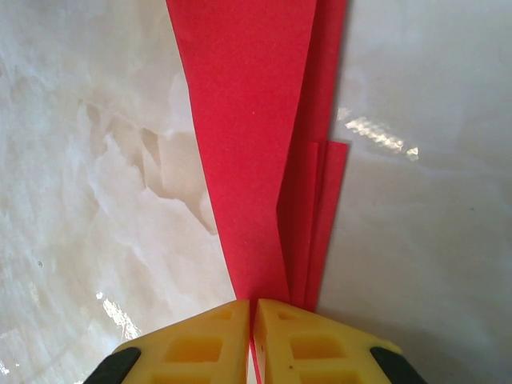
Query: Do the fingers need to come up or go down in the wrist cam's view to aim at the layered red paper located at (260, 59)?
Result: up
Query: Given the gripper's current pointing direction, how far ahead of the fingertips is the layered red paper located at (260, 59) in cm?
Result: 1.6 cm
